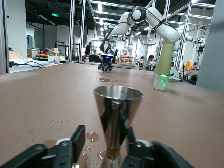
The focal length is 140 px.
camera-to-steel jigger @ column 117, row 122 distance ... 0.114 m
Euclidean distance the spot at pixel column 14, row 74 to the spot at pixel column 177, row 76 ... 1.134 m
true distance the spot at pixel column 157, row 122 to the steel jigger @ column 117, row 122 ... 0.253 m
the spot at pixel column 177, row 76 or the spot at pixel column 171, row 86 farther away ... the spot at pixel column 177, row 76
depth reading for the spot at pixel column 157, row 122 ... 0.336 m
